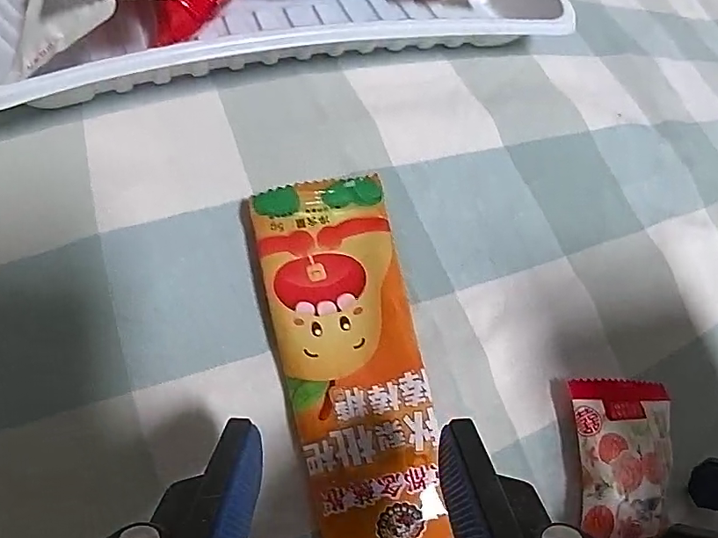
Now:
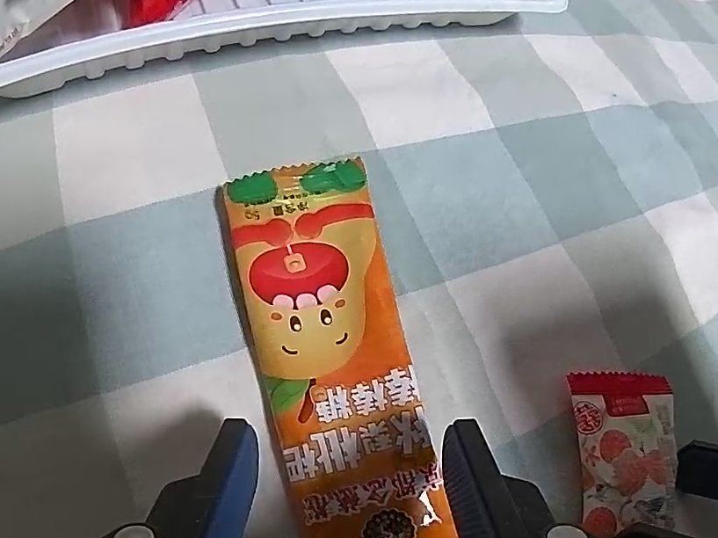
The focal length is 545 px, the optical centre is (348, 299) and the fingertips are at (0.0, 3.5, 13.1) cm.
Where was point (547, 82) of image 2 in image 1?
[555, 102]
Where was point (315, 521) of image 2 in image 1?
[332, 512]
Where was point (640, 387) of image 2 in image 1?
[638, 393]
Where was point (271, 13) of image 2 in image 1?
[293, 35]
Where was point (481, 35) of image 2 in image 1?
[492, 56]
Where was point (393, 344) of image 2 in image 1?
[407, 349]
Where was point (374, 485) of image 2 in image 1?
[388, 480]
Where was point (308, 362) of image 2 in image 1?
[328, 364]
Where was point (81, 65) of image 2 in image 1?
[112, 80]
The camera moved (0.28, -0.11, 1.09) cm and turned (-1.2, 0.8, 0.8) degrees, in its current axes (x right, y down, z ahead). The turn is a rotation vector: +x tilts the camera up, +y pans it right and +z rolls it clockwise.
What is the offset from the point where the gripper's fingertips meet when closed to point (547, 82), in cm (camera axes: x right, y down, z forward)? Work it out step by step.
Same point in image 1: (555, 102)
Lens distortion: too large to triangulate
Depth by eye ≈ 22.5 cm
Right of the camera ≈ 9.2 cm
Down from the camera ≈ -10.0 cm
Offset = (right, down, depth) - fingertips = (9.2, -10.0, 22.5) - (0.0, 3.5, 13.1) = (9.2, -13.5, 9.4) cm
Between the fingers? no
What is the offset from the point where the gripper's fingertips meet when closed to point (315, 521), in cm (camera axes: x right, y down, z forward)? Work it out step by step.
Same point in image 1: (332, 512)
Lens distortion: small
Corrected for the turn = (332, 512) rotated by (1.2, -0.8, -0.8) degrees = (327, 499)
Disparity in y = 499 - 521 = -22 px
Pixels from centre = 499 - 299 = 200 px
Depth = (focal length × move down - pixels from centre × move ahead) / disparity = (545 × (-0.11) - 200 × 1.09) / (-22) = (-59.95 - 218) / (-22) = -277.95 / (-22) = 12.6 cm
Right of the camera ≈ -0.8 cm
Down from the camera ≈ 5.5 cm
Offset = (right, down, depth) - fingertips = (-0.8, 5.5, 12.6) - (0.0, 3.5, 13.1) = (-0.8, 2.0, -0.5) cm
Between the fingers? no
